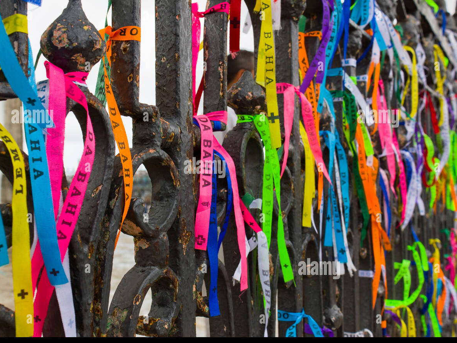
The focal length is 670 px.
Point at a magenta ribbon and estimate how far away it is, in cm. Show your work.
Pixel: (56, 175)
Opposite edges: (39, 335), (76, 72)
Size in pixels = √((76 − 39)² + (335 − 72)²) = 266 px
Physical size ≈ 20.9 cm
Depth = focal length × physical size ÷ size in pixels = 670 × 20.9 ÷ 266 = 52.6 cm
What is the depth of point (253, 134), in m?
0.785
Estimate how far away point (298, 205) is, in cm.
88.8
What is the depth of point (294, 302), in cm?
88.4
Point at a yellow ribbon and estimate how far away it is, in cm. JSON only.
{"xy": [19, 235], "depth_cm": 50.4}
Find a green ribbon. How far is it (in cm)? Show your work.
Pixel: (268, 195)
Opposite edges: (261, 114), (285, 282)
Size in pixels = √((285 − 261)² + (282 − 114)²) = 170 px
Physical size ≈ 19.9 cm
Depth = focal length × physical size ÷ size in pixels = 670 × 19.9 ÷ 170 = 78.4 cm
